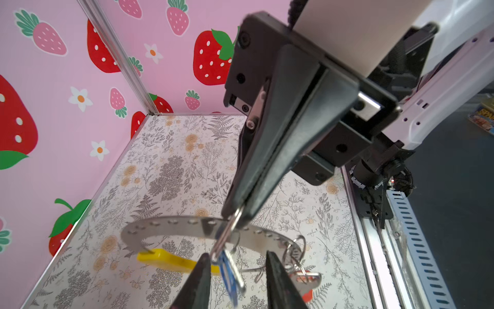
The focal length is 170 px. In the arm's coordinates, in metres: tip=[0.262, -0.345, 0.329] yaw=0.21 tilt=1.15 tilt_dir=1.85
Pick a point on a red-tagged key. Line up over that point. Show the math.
Red-tagged key: pixel (307, 278)
Spot straight below the gripper: (238, 262)
Gap right in the image ≈ 0.054 m
Gap up in the image ≈ 0.005 m, after correcting for the viewing angle (in raw pixels, the point is below the landing spot)
Image right, in the arm's axes = (cos(yaw), sin(yaw)) = (cos(0.21), sin(0.21)) = (0.978, 0.208)
Image up, in the arm's axes = (-sin(yaw), cos(yaw)) = (-0.208, 0.978)
Move = gap right · image right + gap up · image up = 0.054 · (0.978, 0.208) + 0.005 · (-0.208, 0.978) = (0.052, 0.016) m
New position = tip + move = (0.262, -0.345) + (0.052, 0.016) = (0.314, -0.329) m
Distance to move = √(0.052² + 0.016²) = 0.054 m
Lined up to begin with (within 0.02 m)? 0.054 ≥ 0.02, so no
